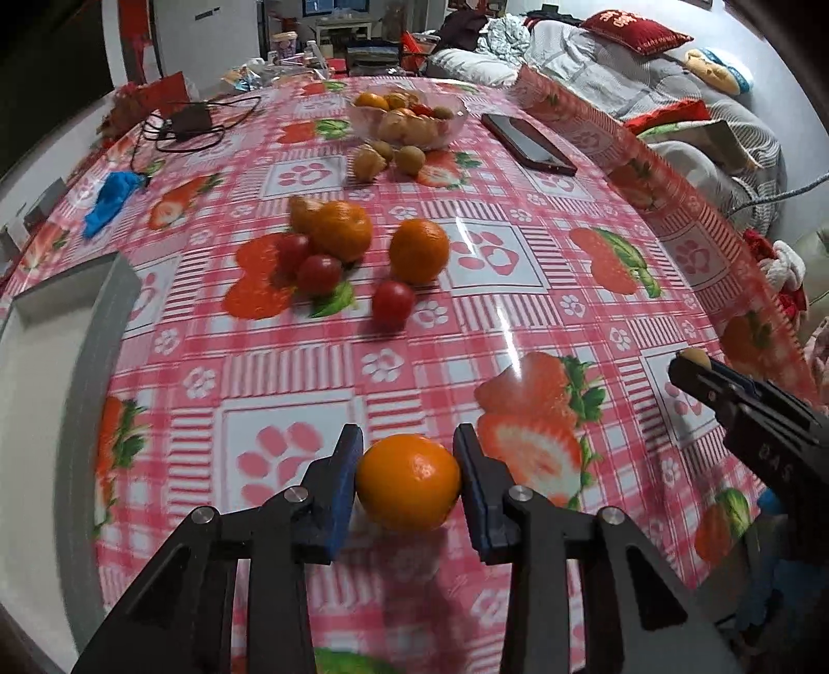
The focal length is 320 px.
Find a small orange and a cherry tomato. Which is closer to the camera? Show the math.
Small orange: at (367, 99), depth ≈ 24.0 cm
Cherry tomato: at (320, 272), depth ≈ 16.0 cm
Compare the depths: 16.0 < 24.0
Closer: cherry tomato
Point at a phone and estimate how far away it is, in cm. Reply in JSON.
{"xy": [533, 151], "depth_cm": 28.8}
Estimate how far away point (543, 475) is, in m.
0.13
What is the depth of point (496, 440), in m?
0.14
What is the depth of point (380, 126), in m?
0.24
